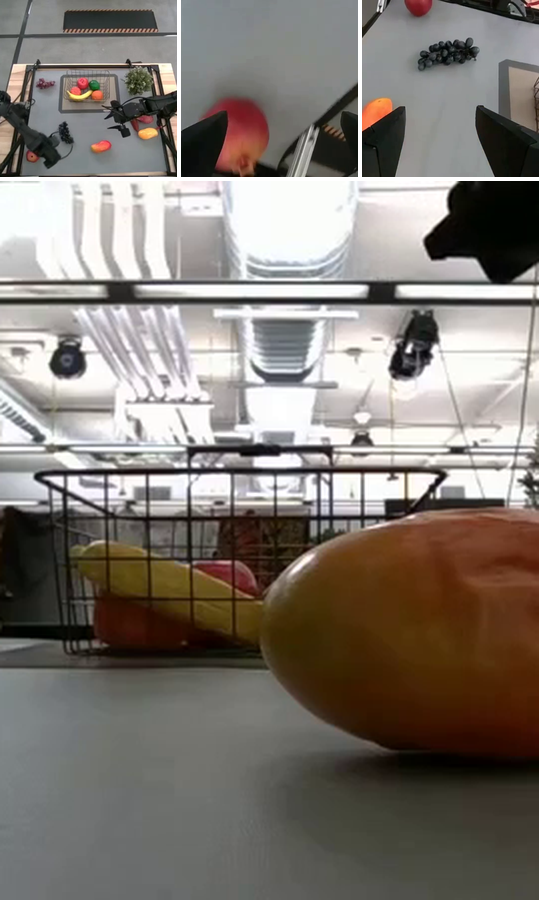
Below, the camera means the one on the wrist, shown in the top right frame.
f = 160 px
depth of the dark grapes at (445, 52)
A rough figure will do. Don't use digits.
=> Three hundred sixty-five millimetres.
How far is the mango at (373, 114) displaced vertically from the end effector's aim, in the end effector frame? A rough figure will do. Don't use digits.
=> Seventy-five millimetres down.
How much approach distance remains between the fingertips and the mango at (373, 114)? A rough figure will do. Don't use digits.
=> One hundred twenty-seven millimetres.
What is the lateral distance, with direction, from the gripper tips to the mango at (373, 114)? A rough figure will do. Don't use digits.
=> Ninety-nine millimetres left.
Is the dark grapes at (445, 52) left or right of the gripper, and by how much? A rough figure will do. Don't use digits.
=> Twenty-seven millimetres right.
